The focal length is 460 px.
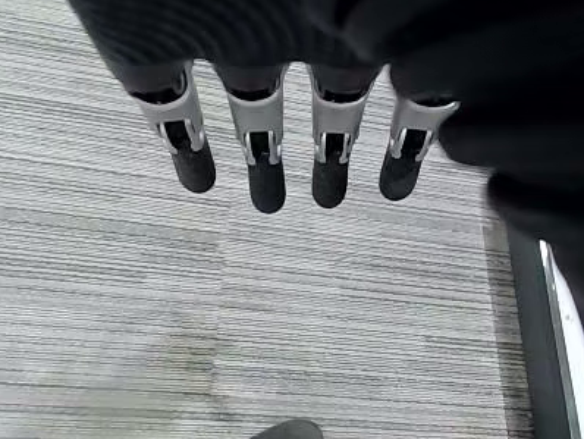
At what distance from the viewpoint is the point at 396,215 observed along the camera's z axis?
64.5cm

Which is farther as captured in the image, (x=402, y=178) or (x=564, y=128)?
(x=402, y=178)

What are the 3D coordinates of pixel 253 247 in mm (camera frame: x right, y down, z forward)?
(-50, 36, 588)

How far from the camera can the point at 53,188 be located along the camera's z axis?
22.40 inches

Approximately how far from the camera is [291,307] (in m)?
0.568

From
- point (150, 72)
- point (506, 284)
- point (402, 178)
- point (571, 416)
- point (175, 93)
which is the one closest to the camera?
point (150, 72)

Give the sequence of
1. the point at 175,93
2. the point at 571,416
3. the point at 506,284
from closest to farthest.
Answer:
the point at 175,93
the point at 571,416
the point at 506,284

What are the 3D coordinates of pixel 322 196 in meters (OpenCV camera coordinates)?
(0.012, -0.009, 0.188)

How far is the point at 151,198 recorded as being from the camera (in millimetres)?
588

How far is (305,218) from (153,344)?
250 millimetres

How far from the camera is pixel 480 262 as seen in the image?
641mm

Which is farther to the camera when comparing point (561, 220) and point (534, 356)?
point (534, 356)

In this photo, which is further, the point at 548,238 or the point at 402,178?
the point at 402,178

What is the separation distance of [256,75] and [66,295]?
500mm

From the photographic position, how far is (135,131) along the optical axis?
2.035 ft

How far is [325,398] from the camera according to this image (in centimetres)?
53.2

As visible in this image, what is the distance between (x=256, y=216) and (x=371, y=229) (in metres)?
0.160

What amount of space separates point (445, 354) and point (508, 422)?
11.2 centimetres

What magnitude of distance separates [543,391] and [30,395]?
59.4 centimetres

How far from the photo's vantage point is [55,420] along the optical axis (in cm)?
47.6

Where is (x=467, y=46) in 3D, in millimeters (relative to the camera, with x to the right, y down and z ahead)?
(23, -23, 62)

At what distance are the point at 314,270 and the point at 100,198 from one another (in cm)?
28.1

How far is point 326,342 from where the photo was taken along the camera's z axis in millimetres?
558
